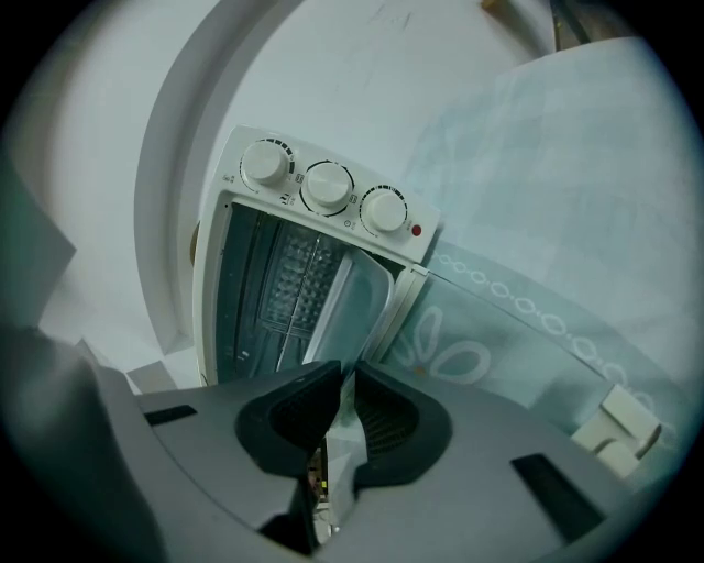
distance camera the spot at x=374, y=219
Options: 7 cm | 30 cm | 15 cm | 61 cm
Answer:
15 cm
Pick the nearer of the spot at x=442, y=278 and the spot at x=469, y=345.
Options: the spot at x=469, y=345 | the spot at x=442, y=278
Answer:
the spot at x=469, y=345
Is the spot at x=491, y=246 or the spot at x=404, y=342 the nearer one?
Options: the spot at x=404, y=342 | the spot at x=491, y=246
Answer:
the spot at x=491, y=246
How far does the spot at x=404, y=342 sit from the spot at x=469, y=345?
Options: 32 cm | 17 cm | 9 cm | 5 cm
Answer:
9 cm
Tell me how far into the scene the spot at x=382, y=234 sits, measured from the camera.
Options: 8 cm | 36 cm | 16 cm | 78 cm
Answer:
16 cm
